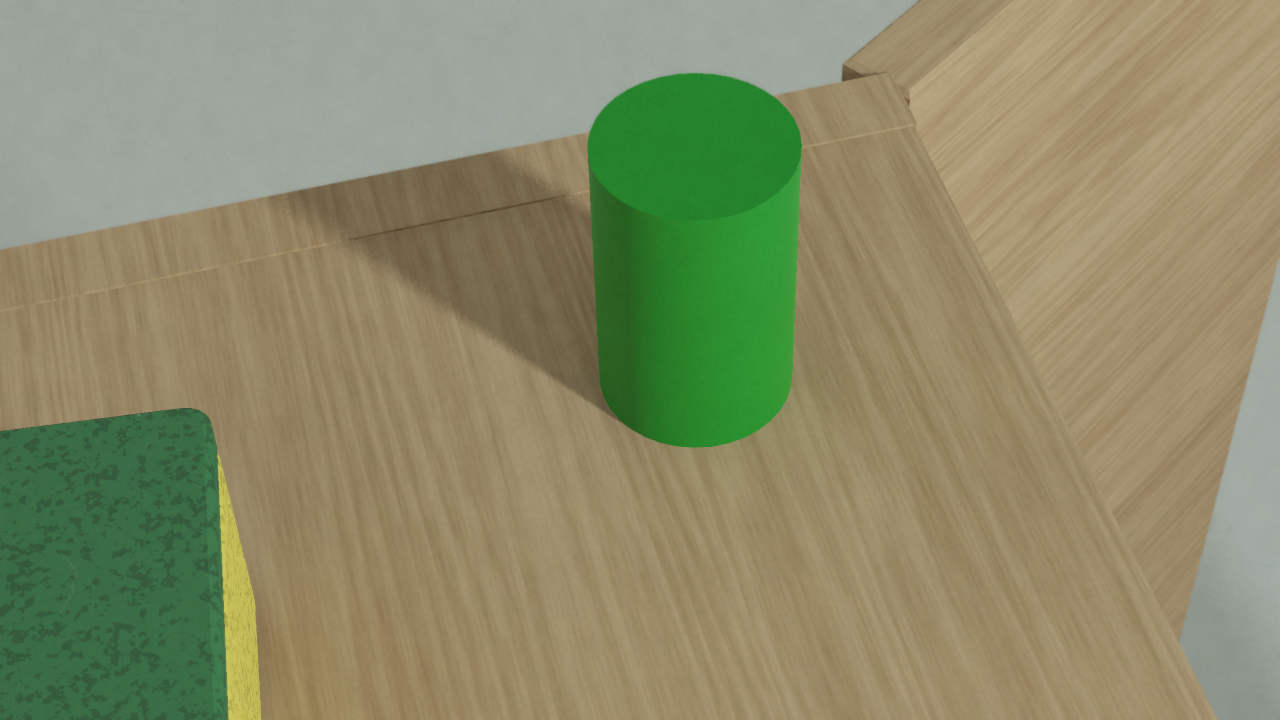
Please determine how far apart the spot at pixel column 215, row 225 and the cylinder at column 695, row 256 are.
96mm
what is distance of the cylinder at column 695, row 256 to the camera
308mm
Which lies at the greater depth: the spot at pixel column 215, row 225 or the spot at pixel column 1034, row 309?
The spot at pixel column 1034, row 309
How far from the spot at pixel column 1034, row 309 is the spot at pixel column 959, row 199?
66mm
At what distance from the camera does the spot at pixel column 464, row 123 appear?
2167mm
